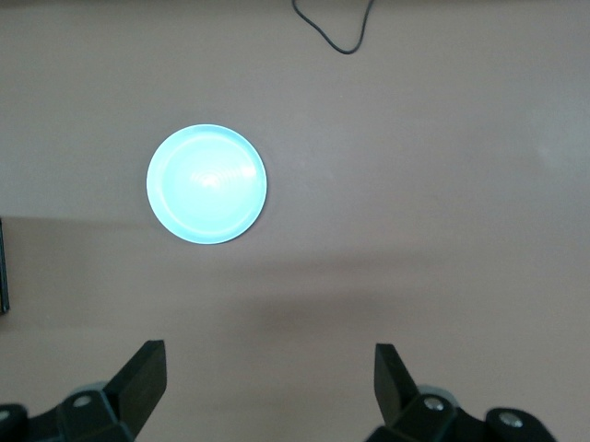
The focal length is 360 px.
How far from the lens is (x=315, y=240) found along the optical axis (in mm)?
580

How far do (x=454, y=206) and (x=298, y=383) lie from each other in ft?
1.279

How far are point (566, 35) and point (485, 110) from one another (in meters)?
0.173

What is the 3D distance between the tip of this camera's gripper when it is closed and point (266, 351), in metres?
0.454

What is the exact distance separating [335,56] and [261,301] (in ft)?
1.346

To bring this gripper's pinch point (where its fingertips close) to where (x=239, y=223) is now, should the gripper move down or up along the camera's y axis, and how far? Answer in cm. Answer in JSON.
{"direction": "up", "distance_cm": 5.8}

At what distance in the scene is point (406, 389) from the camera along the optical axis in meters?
0.115

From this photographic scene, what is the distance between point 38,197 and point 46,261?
10.5 cm

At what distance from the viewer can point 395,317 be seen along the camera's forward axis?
590 mm

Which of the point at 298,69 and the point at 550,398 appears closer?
the point at 298,69

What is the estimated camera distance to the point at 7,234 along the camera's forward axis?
0.569m

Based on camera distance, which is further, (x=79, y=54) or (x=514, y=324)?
(x=514, y=324)

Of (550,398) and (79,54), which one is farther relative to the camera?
(550,398)

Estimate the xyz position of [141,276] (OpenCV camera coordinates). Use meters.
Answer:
(-0.254, 0.088, 0.579)

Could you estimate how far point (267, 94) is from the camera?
1.851 feet

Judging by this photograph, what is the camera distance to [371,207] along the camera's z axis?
0.578 meters

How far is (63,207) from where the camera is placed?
569 millimetres

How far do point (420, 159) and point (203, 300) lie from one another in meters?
0.421

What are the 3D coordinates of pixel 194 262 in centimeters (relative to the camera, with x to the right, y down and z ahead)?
(-16.8, 6.6, 57.9)

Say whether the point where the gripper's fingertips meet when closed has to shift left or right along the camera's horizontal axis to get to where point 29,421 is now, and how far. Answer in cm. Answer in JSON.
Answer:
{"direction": "left", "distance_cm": 6.8}

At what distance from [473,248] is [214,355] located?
46.3cm

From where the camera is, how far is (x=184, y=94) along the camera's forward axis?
1.845 feet

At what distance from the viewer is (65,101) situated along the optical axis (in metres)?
0.558

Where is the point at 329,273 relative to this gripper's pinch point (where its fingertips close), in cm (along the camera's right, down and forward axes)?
(6.3, 2.3, 42.0)

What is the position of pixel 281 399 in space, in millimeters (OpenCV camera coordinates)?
(-26, 297, 595)
